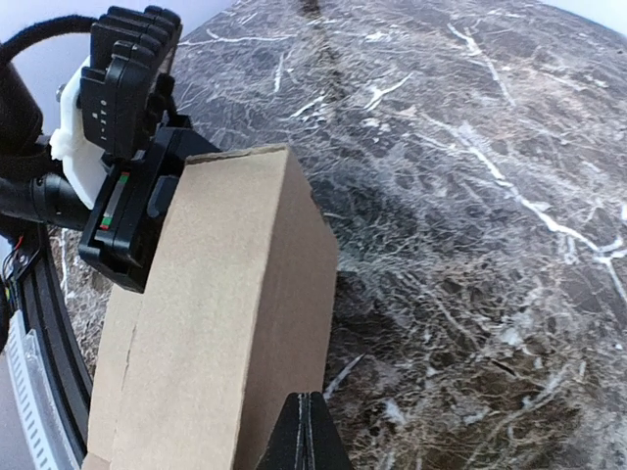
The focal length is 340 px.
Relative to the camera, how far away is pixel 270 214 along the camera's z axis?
0.113m

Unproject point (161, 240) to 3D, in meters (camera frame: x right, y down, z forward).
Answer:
(-0.056, 0.002, 0.123)

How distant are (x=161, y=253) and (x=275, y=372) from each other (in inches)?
2.42

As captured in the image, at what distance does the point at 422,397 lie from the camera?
0.164 metres

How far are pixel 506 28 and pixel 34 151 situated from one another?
46.9cm

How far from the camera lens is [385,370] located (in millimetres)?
178

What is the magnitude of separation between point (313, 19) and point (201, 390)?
0.488 metres

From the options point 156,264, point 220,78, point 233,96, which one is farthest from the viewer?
point 220,78

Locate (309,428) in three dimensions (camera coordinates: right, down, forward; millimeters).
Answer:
(1, 47, 72)

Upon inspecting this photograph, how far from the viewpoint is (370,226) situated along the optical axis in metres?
0.227

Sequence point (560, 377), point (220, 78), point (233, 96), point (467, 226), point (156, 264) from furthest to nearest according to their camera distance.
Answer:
point (220, 78) > point (233, 96) > point (467, 226) > point (560, 377) > point (156, 264)

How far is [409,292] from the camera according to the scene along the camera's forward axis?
197 millimetres

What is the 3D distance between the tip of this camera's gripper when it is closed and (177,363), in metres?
0.043

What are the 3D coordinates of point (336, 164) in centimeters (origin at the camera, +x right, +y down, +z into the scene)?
(2.6, -5.8, 26.3)

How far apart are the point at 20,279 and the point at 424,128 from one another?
1.636 ft

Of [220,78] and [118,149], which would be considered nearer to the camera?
[118,149]

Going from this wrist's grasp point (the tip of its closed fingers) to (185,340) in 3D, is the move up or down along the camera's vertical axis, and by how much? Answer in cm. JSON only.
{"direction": "up", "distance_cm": 1.8}

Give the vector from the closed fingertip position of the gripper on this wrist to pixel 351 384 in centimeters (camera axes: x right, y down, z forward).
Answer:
(2.7, 3.3, 8.6)

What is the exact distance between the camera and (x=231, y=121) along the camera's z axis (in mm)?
336

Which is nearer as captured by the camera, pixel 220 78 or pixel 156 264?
pixel 156 264

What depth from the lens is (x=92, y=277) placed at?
28.8cm

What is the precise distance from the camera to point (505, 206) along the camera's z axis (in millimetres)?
203

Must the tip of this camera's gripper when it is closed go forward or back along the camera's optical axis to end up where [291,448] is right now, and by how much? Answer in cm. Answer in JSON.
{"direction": "back", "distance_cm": 2.9}

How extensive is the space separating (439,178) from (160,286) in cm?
19.9

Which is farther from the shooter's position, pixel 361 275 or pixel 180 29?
pixel 361 275

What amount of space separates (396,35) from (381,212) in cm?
25.3

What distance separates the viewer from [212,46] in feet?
1.542
